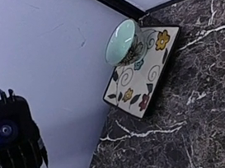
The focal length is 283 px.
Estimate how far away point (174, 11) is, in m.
0.621
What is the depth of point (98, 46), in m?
0.776
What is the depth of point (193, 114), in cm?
45.0
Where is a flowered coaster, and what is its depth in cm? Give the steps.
Location: (143, 75)
Edge pixels: (122, 109), (156, 26)
Apparent size = √((156 - 122)² + (109 - 26)²) = 90 px
True size ≈ 20.6 cm
Distance = focal length × true size / apparent size = 283 × 20.6 / 90 = 64.8 cm
